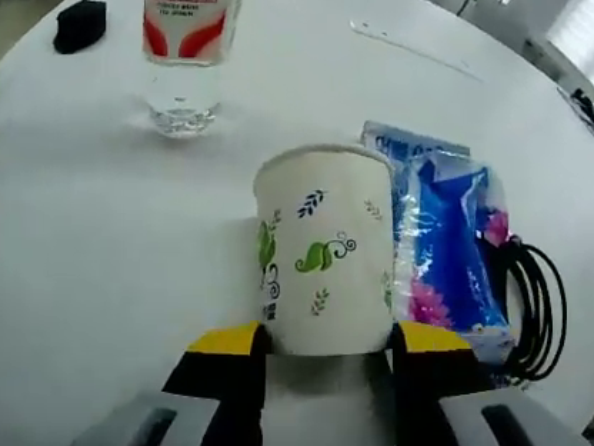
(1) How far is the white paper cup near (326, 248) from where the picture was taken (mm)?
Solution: 104 mm, roughly.
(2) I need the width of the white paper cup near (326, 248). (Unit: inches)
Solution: About 2.1 in, judging by the image.
